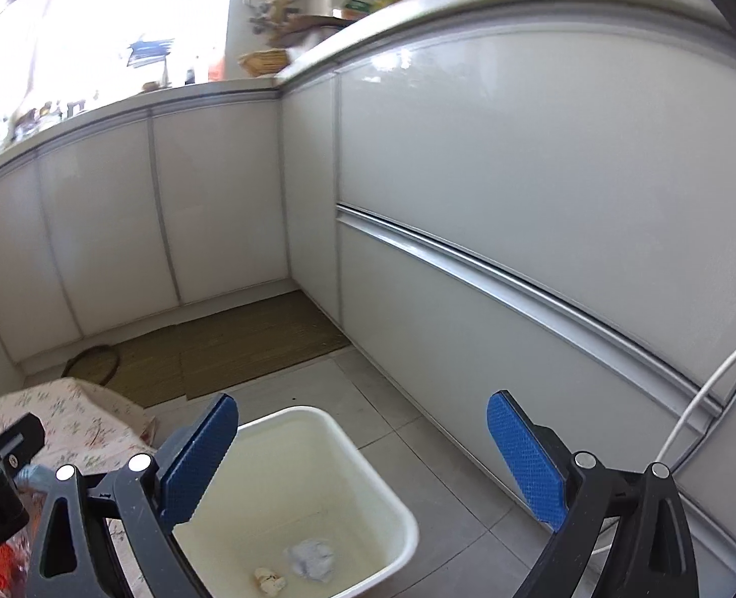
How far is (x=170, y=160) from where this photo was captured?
68.7 cm

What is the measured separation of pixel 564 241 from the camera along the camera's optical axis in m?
0.255

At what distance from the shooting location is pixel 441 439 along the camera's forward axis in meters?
0.585

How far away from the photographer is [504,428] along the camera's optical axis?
0.089 meters

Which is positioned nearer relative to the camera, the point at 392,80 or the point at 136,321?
the point at 392,80

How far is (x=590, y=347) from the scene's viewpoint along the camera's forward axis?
0.247 meters

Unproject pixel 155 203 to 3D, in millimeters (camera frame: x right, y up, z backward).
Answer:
(-612, 283, -713)

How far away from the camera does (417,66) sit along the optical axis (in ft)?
1.109

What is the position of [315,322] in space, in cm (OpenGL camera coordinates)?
(-16.4, -7.4, -96.0)

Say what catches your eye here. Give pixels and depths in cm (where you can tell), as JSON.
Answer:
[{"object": "bin", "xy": [393, 506], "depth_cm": 23.3}, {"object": "white cable", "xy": [705, 387]}, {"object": "small white scrap", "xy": [268, 579]}, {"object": "tiled floor", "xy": [445, 481], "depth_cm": 49.7}, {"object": "grey paper wad", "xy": [310, 559], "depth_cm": 32.7}]

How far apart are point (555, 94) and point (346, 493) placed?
50.8cm

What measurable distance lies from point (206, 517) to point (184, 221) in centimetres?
79.5

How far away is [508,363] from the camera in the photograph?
349 millimetres

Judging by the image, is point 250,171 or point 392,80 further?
point 250,171

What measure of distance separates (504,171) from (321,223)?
1.701ft

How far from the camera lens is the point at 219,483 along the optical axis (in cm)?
29.9

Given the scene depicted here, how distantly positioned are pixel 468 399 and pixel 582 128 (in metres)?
0.388

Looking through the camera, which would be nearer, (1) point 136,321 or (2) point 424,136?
(2) point 424,136
